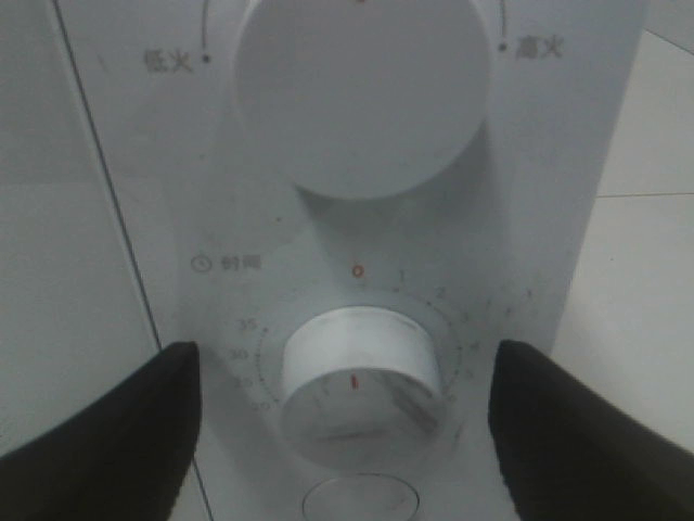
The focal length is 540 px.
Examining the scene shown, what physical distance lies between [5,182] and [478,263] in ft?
0.307

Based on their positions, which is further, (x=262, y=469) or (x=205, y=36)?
(x=262, y=469)

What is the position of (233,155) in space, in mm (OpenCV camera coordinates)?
(-21, -15, 99)

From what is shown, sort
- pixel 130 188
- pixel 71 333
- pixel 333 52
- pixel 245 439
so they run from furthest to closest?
1. pixel 245 439
2. pixel 71 333
3. pixel 130 188
4. pixel 333 52

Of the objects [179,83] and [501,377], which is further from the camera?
[501,377]

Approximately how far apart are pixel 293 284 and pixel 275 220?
0.055 feet

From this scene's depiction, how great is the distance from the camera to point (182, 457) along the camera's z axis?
107 millimetres

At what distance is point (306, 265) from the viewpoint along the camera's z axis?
11.4 cm

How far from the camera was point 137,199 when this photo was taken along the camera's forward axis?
10.4 centimetres

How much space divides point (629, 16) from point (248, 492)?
0.151 m

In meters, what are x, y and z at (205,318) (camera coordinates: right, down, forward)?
(-0.032, 0.018, 0.122)

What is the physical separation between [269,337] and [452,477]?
7.6cm

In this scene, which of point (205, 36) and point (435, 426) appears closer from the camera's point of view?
point (205, 36)

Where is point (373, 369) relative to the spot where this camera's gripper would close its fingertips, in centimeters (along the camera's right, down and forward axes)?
(0.5, -0.5, -1.1)

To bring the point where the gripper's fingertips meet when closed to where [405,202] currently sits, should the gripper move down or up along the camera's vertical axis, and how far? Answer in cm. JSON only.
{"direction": "up", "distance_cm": 3.9}

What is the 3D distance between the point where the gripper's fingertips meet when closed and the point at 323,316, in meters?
0.015

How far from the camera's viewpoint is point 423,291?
0.118 m

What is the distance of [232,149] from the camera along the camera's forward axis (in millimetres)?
98

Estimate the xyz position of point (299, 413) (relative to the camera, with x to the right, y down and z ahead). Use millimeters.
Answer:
(-10, 37, 115)

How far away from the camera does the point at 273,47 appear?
7.2 cm

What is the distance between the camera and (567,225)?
11.0 centimetres

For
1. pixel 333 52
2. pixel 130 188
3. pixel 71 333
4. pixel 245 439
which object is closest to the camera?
pixel 333 52

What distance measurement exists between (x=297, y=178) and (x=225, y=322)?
5.2 centimetres

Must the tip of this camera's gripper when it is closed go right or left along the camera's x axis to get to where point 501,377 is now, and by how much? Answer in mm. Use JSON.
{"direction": "right", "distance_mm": 32}

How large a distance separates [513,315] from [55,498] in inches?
3.72

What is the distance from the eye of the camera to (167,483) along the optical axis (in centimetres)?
10.0

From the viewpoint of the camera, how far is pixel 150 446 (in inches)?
3.59
